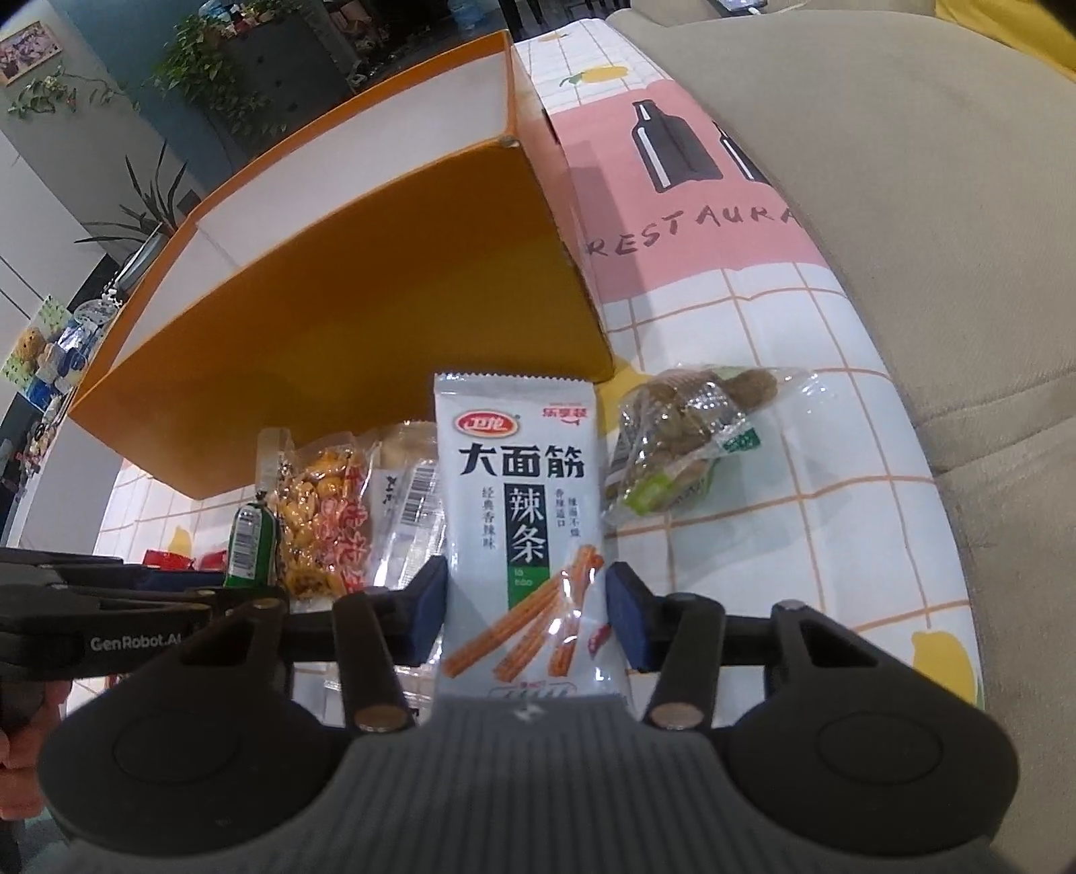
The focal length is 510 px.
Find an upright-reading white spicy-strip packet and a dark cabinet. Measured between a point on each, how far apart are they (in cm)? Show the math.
Upright-reading white spicy-strip packet: pixel (521, 530), depth: about 14.5 cm
Dark cabinet: pixel (290, 73), depth: about 223.6 cm
Gap in the image plane: about 287.0 cm
Depth gap = 223.6 - 14.5 = 209.1 cm
Total distance = sqrt(gap in the image plane^2 + depth gap^2) = sqrt(287.0^2 + 209.1^2) = 355.1 cm
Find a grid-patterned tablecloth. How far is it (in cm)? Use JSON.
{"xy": [843, 431], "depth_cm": 16.0}
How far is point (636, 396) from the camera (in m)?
0.15
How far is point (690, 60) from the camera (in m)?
0.40
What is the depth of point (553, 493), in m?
0.15
